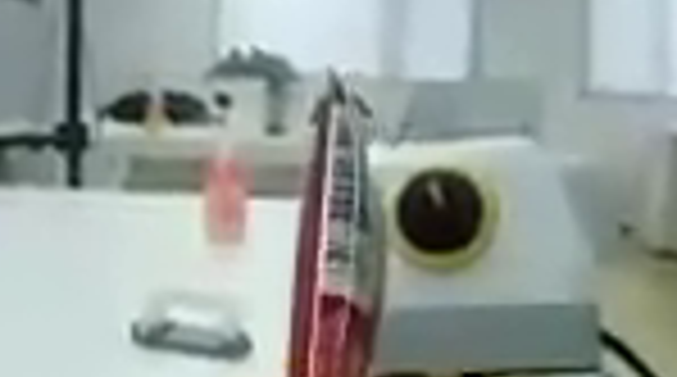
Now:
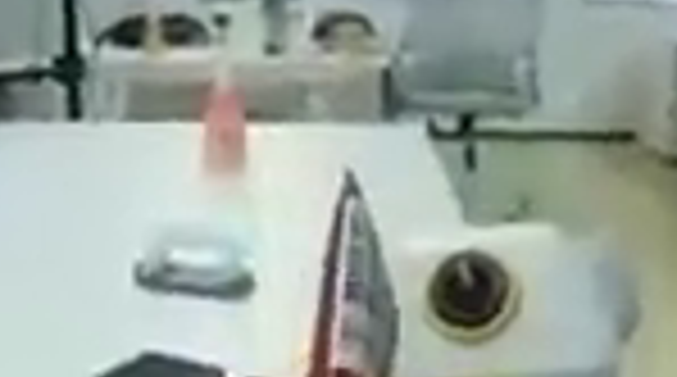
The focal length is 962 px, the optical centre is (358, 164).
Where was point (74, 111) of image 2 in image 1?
[74, 179]
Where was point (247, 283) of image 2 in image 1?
[243, 345]
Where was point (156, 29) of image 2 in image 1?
[159, 106]
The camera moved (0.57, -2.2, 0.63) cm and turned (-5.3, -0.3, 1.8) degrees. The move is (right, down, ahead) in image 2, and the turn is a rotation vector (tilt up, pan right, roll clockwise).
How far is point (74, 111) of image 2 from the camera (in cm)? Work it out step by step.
Same point in image 1: (74, 179)
Lens distortion: too large to triangulate
Depth by eye: about 220.6 cm
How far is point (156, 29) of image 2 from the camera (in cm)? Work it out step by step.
Same point in image 1: (159, 106)
Lens distortion: small
With the camera's turn undone = (159, 106) rotated by (5.3, 0.3, -1.8) degrees = (159, 22)
Disparity in y = 22 - 29 = -7 px, too small to triangulate
Depth by eye: about 382.5 cm
